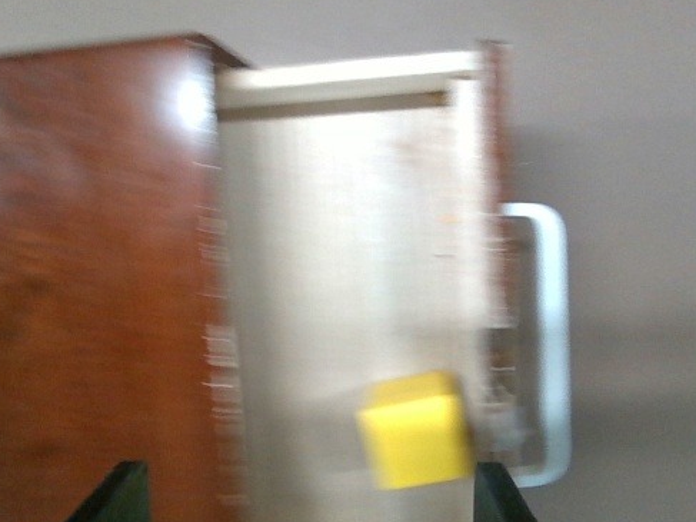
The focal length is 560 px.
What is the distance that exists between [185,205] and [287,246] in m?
0.092

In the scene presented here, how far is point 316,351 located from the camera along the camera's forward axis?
0.357m

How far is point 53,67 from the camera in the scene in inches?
10.64

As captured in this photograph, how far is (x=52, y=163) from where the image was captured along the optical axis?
27.6 cm

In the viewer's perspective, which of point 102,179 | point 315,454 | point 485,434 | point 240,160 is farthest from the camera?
point 315,454

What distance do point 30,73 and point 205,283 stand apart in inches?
5.33

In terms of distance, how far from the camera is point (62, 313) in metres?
0.286

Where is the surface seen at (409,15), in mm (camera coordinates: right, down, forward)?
(49, -195, 439)

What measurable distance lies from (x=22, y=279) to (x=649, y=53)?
449 mm

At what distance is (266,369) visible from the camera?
36.2 cm

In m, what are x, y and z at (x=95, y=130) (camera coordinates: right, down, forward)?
(-0.124, -0.064, 0.271)

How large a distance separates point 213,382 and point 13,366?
11.3 centimetres

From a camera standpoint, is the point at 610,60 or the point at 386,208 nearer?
the point at 386,208

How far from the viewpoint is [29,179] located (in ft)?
0.916

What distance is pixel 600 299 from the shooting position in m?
0.443

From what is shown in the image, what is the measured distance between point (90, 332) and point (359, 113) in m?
0.193

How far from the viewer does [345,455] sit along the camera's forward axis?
36.4cm

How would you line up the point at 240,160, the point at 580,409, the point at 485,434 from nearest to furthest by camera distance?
the point at 485,434
the point at 240,160
the point at 580,409

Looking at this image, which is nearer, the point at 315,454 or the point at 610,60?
the point at 315,454

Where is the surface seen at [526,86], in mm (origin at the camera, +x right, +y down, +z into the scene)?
(139, -136, 432)

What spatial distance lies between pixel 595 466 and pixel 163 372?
36.9cm

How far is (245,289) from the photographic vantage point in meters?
0.356
